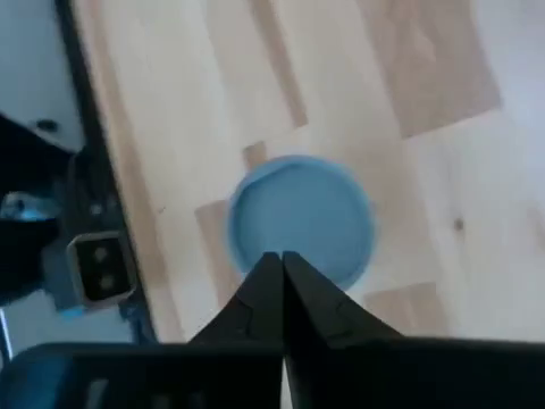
(1) In terms of depth, which comes first from the camera: the point at [433, 208] or the point at [167, 127]?
Solution: the point at [433, 208]
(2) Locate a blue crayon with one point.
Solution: no blue crayon in this image
(3) Is the point at [105, 120] more distant from the camera than 8 inches? Answer yes or no.
Solution: yes
(4) Give the pixel coordinates of the grey-blue lid.
Solution: [302, 222]
